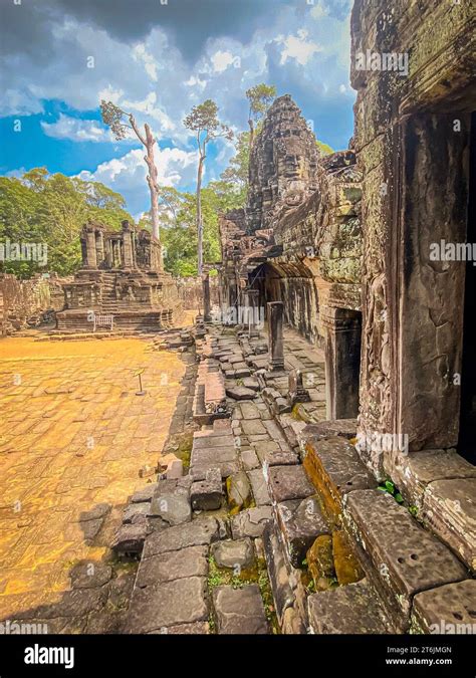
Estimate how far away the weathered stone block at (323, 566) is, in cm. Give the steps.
Edges: (318, 536), (323, 590)
Actual size ~ 31.7 cm
Size in pixels = sqrt((323 - 318)**2 + (590 - 536)**2) = 54 px
Focal length ~ 330 px
Distance = focal length * actual size / size in pixels = 330 * 31.7 / 54 = 193.7 cm
